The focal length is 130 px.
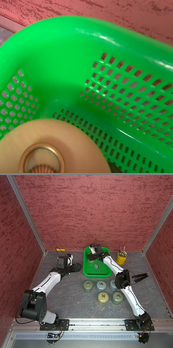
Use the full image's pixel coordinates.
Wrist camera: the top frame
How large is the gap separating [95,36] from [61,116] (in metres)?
0.102

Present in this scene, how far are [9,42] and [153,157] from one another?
0.196 meters

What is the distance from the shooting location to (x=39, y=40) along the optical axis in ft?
0.377

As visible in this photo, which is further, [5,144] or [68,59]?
[68,59]

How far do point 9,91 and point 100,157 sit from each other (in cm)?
9.3

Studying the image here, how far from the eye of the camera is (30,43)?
11.4cm

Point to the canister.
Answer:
[41,132]

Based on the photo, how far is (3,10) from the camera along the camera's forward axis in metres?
0.247

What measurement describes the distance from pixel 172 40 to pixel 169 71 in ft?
0.285

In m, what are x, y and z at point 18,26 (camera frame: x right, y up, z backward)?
(-0.135, 0.114, -0.252)

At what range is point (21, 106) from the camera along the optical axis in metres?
0.135

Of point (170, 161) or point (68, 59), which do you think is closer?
point (68, 59)

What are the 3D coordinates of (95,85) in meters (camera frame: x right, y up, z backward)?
(0.008, 0.000, -0.159)

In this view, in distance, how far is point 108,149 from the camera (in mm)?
174

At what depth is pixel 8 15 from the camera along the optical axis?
9.88 inches

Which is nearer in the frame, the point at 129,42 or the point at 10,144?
the point at 10,144

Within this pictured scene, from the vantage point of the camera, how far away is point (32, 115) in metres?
0.160

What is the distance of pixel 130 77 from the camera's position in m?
0.138
